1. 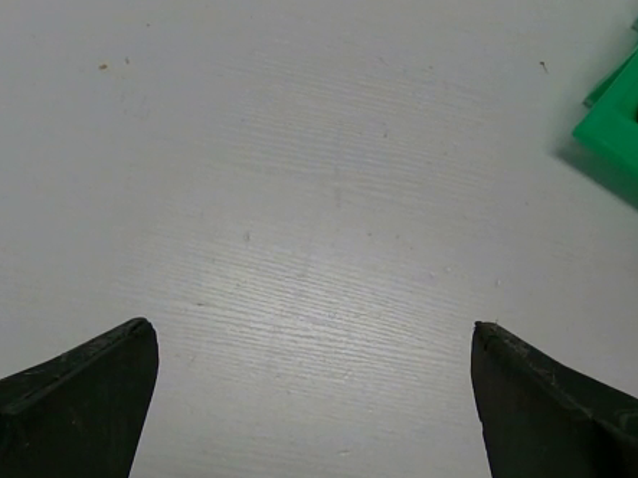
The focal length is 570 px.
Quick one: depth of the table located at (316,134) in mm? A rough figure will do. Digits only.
388

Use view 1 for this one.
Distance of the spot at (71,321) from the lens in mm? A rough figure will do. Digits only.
332

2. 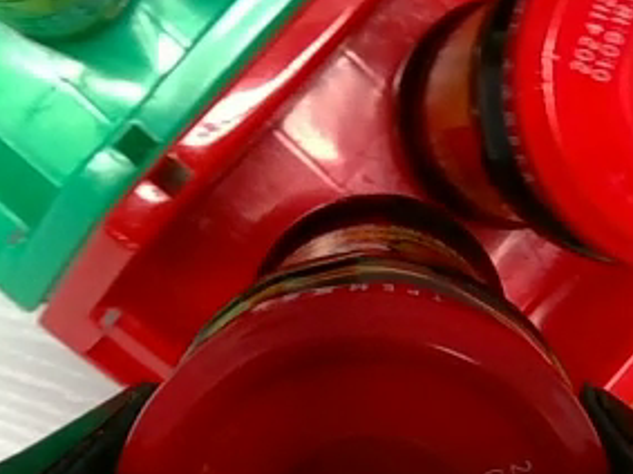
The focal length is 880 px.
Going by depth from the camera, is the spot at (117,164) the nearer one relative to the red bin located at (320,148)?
Yes.

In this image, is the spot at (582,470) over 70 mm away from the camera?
Yes.

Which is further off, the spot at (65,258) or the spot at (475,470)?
spot at (65,258)

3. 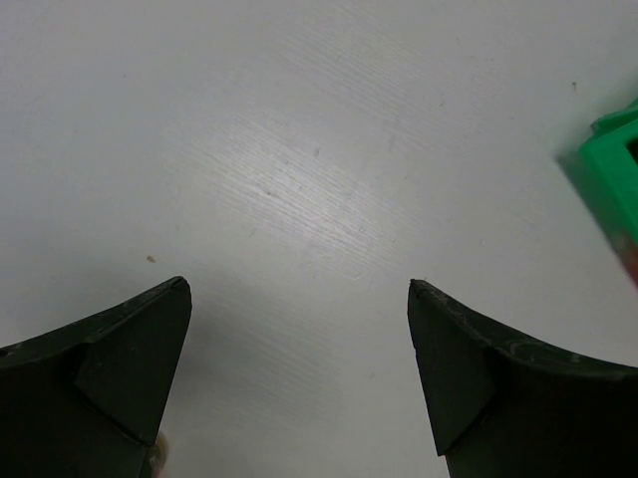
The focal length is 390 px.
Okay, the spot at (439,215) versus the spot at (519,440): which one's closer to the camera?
spot at (519,440)

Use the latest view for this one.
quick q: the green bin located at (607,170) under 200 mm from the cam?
No.

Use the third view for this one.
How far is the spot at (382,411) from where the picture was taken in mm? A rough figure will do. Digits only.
327

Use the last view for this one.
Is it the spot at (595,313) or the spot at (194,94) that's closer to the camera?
spot at (194,94)

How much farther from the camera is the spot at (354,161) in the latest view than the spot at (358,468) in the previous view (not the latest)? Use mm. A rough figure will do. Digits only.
219

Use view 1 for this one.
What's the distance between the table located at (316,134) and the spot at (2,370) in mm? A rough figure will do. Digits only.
240

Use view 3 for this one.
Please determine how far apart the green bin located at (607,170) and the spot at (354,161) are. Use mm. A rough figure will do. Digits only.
219

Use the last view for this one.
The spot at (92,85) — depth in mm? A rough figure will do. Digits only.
282

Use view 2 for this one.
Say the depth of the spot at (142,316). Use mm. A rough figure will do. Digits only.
230

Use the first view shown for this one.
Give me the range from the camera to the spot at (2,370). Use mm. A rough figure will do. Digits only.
319

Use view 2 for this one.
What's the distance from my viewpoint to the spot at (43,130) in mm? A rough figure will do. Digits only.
262

